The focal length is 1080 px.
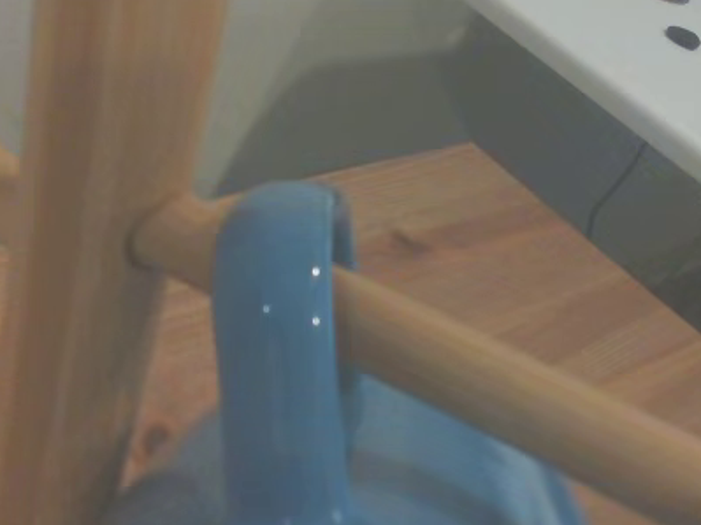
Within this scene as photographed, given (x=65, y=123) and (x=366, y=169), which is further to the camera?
(x=366, y=169)

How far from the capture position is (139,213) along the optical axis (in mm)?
124

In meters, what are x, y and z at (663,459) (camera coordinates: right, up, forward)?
(0.030, -0.019, 0.104)

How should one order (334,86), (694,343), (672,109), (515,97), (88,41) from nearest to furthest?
(88,41) < (694,343) < (672,109) < (334,86) < (515,97)

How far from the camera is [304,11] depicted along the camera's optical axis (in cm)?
90.4

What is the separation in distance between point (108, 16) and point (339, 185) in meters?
0.442

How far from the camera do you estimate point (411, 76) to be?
105.2cm

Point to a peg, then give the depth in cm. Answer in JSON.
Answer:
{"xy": [556, 418], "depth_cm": 14.3}

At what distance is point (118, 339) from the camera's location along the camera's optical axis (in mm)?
135

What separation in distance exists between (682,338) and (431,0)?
55.1 centimetres

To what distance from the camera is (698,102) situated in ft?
2.476

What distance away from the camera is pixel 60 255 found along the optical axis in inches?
4.92

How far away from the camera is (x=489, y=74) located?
3.721 ft

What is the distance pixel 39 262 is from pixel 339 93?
2.903ft

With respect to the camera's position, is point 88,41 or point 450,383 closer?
point 88,41

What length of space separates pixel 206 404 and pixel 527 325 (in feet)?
0.557

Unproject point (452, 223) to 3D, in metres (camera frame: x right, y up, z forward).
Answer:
(0.053, 0.020, 0.554)

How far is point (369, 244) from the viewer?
0.518 m
